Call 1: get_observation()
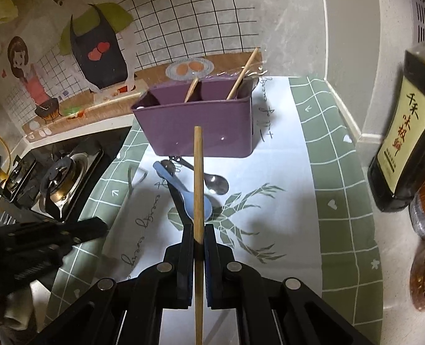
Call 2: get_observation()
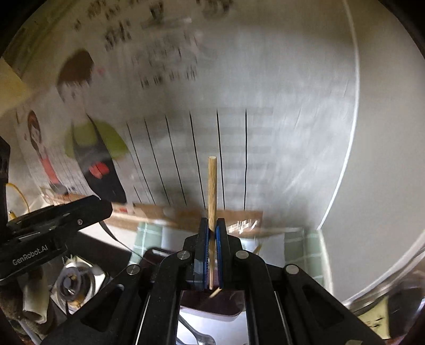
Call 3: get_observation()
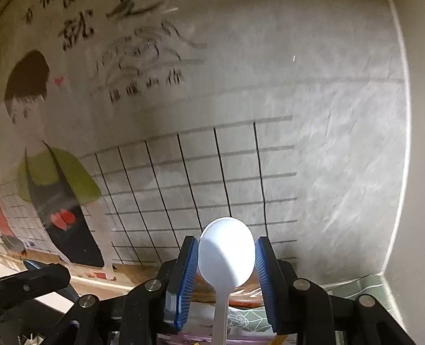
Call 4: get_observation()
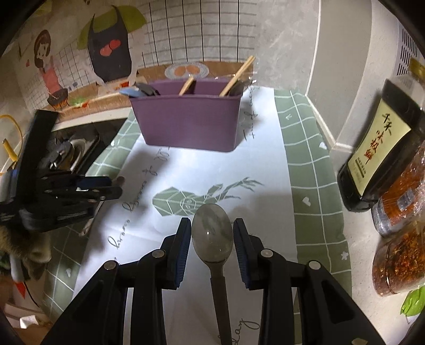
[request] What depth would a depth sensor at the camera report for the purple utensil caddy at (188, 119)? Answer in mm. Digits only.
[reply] 243
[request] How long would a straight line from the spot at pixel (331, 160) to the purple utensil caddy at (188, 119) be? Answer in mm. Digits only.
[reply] 246
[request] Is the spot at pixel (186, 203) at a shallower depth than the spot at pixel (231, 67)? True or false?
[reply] True
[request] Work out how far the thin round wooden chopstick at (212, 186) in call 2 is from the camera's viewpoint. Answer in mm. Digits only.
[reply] 113
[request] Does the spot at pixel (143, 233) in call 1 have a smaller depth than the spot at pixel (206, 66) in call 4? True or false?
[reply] True
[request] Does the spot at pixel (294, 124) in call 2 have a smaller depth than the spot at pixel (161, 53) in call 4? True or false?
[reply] True
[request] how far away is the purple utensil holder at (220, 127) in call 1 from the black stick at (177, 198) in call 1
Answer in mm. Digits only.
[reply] 123
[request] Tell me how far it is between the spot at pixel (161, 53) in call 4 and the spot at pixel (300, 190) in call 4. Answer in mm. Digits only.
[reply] 437
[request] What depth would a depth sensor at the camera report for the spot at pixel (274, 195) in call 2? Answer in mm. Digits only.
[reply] 288
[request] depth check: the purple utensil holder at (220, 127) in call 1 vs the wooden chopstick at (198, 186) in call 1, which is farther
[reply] purple utensil holder
